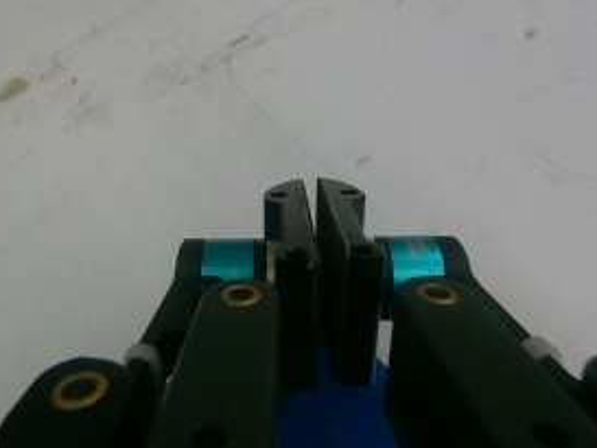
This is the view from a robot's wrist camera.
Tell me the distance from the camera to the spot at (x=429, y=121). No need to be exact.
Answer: about 8 inches
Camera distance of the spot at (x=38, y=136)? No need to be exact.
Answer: about 8 inches
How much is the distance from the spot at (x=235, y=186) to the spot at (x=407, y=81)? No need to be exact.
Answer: about 3 inches
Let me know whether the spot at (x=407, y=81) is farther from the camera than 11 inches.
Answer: no
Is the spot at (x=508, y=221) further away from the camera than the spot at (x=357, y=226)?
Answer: yes
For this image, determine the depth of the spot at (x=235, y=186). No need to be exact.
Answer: about 7 inches
